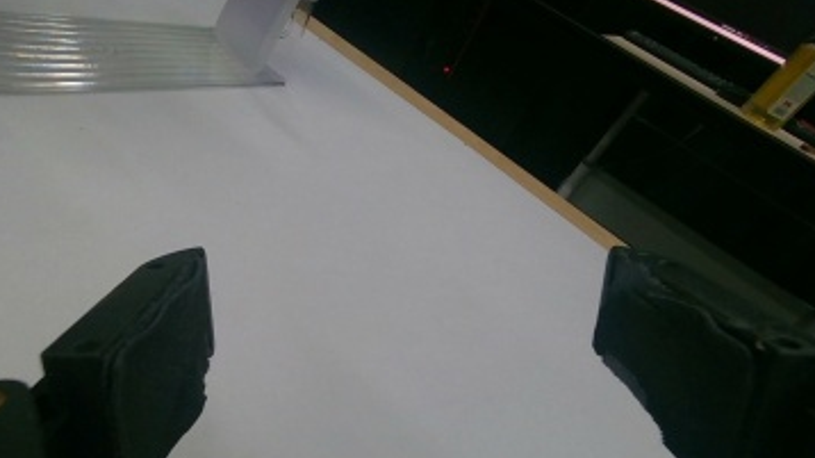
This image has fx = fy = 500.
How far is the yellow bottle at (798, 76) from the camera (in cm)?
98.8
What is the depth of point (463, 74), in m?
1.827
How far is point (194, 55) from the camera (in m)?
0.376
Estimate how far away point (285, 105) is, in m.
0.378
